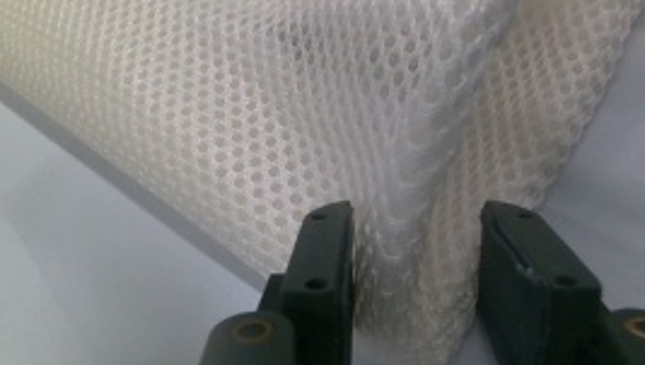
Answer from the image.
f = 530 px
A string stretched from the cloth at (259,59) to pixel (254,252) would measure 2.8 in.
Looking through the camera, the cloth at (259,59) is about 6.7 in away.
The extra depth of pixel (276,35) over pixel (477,279) is 3.0 in.
Comparing pixel (339,194) with pixel (165,15), the object at greater depth is pixel (165,15).
Seen from the camera, pixel (484,291) lies at a depth of 3.7 in.
distance from pixel (484,291) to pixel (165,15) is roughly 5.9 in
Looking through the camera, pixel (102,296) is about 6.7 in away.
